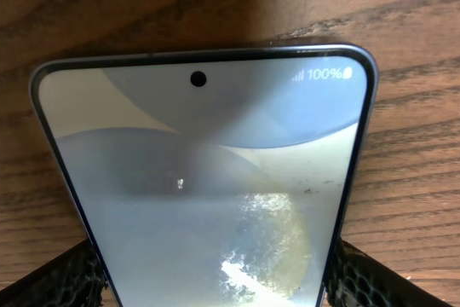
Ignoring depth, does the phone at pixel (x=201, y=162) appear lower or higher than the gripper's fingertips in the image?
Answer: In the image, the phone at pixel (x=201, y=162) appears higher than the gripper's fingertips.
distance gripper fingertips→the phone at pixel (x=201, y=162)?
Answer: About 39mm straight-line.
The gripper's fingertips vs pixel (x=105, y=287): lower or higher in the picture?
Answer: The gripper's fingertips are higher in the picture.
